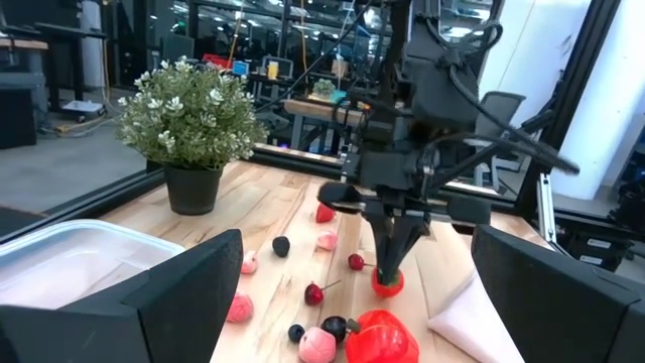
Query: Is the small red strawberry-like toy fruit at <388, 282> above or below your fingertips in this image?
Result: In the image, the small red strawberry-like toy fruit at <388, 282> is below the fingertips.
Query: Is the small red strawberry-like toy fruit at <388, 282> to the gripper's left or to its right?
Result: My answer: right.
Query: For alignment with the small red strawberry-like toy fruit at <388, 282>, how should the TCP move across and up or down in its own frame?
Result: It's 0.059 meters right and 0.171 meters down in the gripper's frame.
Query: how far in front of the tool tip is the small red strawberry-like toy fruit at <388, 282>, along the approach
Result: 0.207 meters more.
